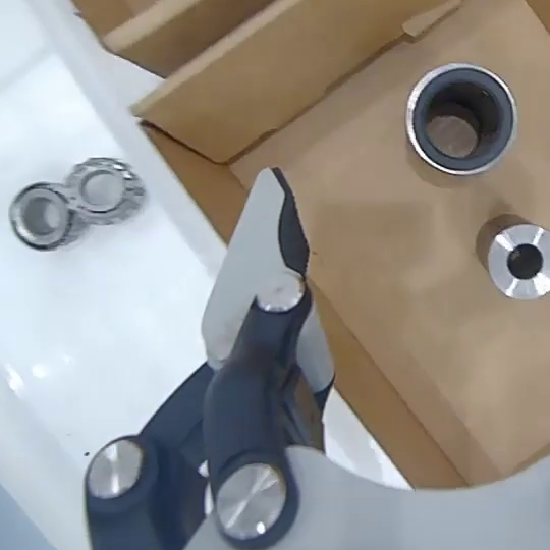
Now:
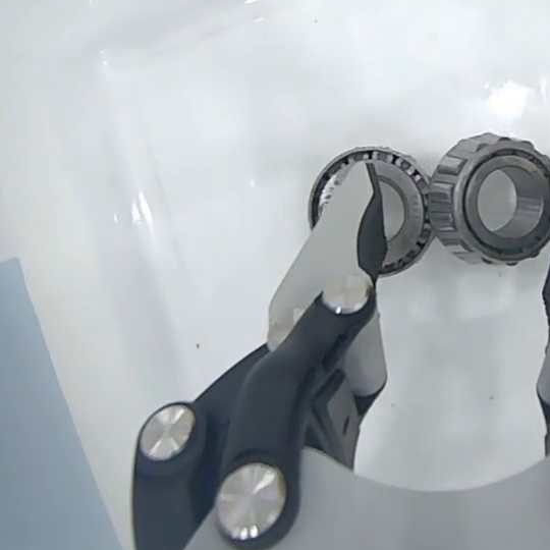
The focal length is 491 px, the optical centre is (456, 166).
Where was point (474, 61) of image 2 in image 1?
[84, 121]
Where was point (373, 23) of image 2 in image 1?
[27, 118]
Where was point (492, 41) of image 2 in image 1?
[90, 108]
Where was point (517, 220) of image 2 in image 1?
[116, 193]
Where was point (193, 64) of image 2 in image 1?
out of view
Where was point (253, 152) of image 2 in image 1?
out of view
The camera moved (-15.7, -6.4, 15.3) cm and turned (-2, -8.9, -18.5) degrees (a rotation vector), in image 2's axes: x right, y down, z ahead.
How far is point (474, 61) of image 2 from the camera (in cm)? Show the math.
Same point in image 1: (84, 121)
Lens distortion: too large to triangulate
Estimated depth ≈ 15.4 cm
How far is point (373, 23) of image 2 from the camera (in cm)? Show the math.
Same point in image 1: (27, 118)
Lens distortion: too large to triangulate
Estimated depth ≈ 15.7 cm
